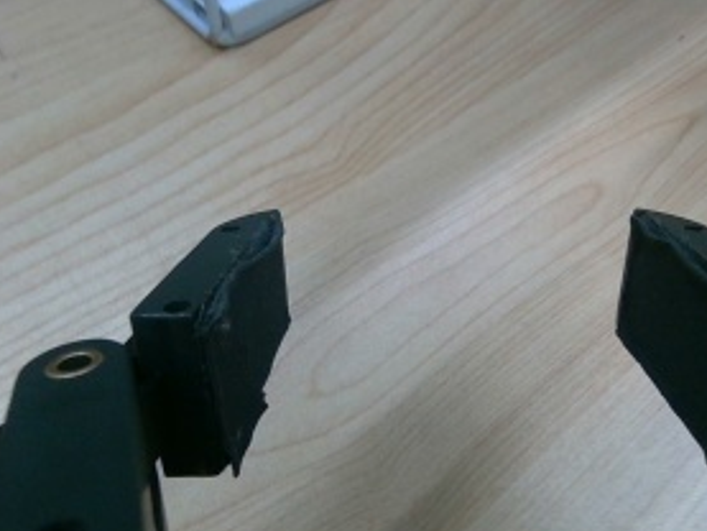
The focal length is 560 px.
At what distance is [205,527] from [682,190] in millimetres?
160

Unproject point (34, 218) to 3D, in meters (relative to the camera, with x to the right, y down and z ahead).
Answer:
(-0.090, -0.013, 0.168)

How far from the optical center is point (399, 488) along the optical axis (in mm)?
126

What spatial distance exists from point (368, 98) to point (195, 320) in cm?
13.0

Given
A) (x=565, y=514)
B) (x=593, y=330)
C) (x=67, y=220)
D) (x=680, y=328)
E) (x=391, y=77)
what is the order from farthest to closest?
1. (x=391, y=77)
2. (x=67, y=220)
3. (x=593, y=330)
4. (x=565, y=514)
5. (x=680, y=328)

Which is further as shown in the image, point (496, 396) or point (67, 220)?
point (67, 220)

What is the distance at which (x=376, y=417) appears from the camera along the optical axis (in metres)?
0.134

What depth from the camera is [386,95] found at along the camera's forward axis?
0.606 ft

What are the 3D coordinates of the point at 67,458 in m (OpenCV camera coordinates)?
(-0.028, 0.019, 0.059)

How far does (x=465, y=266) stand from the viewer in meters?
0.152

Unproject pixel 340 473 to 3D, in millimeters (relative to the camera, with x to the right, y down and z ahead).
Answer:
(-3, 48, 129)

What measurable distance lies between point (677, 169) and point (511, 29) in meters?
0.079

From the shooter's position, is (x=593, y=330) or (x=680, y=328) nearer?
(x=680, y=328)

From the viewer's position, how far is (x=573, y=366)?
5.39 inches

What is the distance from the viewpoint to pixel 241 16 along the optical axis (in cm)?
19.0

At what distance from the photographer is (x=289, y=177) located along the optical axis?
17.0cm

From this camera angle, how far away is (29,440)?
6.2 cm

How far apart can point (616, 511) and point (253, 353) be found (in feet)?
0.301

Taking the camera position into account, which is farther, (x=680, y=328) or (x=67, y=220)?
(x=67, y=220)

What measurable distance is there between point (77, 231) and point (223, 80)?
67mm

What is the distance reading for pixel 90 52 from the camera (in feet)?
0.656

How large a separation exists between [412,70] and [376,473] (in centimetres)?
13.2

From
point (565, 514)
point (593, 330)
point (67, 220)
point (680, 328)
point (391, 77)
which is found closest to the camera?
point (680, 328)
